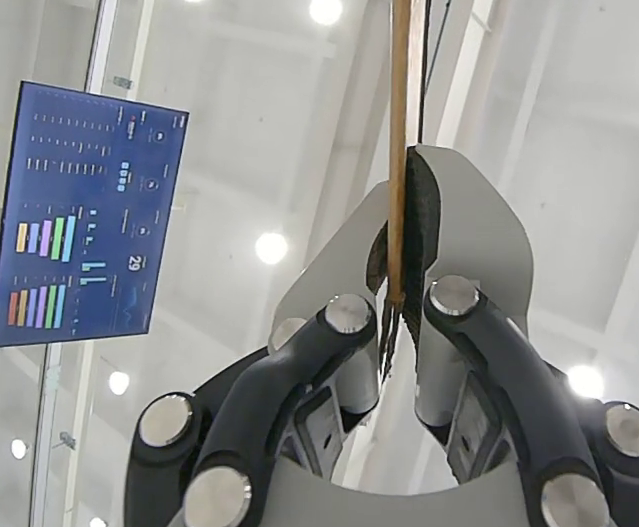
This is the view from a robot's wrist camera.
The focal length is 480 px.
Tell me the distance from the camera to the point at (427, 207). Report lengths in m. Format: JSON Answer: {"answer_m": 0.11}
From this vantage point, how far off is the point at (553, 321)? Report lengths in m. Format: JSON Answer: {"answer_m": 3.90}
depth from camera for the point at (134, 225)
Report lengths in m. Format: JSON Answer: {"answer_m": 3.16}
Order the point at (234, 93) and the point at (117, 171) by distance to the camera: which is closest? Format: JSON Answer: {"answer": "point at (117, 171)"}
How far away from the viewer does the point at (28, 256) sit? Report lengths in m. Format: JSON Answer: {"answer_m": 2.89}
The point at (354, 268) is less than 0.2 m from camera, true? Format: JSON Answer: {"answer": true}
